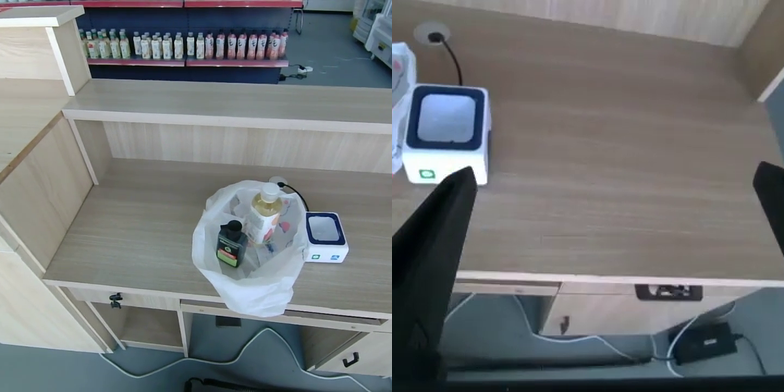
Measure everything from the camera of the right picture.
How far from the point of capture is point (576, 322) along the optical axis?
780mm

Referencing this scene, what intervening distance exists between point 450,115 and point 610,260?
0.886ft

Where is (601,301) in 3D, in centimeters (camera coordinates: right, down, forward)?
(2.3, 17.6, 59.9)

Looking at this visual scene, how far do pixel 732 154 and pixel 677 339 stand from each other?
782 millimetres

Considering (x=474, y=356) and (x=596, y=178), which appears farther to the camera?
(x=474, y=356)

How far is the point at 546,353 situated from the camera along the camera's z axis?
41.78 inches

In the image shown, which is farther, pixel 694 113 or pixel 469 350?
pixel 469 350

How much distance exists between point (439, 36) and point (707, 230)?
53.0 centimetres

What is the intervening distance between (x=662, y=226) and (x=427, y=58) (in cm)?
44.9

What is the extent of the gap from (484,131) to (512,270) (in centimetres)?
17.5

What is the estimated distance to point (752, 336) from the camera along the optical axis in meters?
1.25

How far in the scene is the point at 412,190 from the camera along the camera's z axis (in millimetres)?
448

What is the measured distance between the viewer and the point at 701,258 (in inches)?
18.72

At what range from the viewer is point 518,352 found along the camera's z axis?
104.7 cm

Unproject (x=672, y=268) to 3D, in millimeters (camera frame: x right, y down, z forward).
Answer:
(109, 93, 462)

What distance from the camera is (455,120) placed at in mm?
440

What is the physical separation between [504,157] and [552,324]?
45.6 centimetres

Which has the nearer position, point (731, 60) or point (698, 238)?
point (698, 238)

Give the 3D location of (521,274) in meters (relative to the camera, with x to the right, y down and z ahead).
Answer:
(-0.079, 0.094, 0.428)

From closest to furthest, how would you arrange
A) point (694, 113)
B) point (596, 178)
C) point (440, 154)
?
point (440, 154)
point (596, 178)
point (694, 113)

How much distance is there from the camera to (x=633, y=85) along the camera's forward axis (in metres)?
0.61

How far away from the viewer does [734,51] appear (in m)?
0.72

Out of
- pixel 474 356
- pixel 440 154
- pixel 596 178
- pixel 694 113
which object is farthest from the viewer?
pixel 474 356
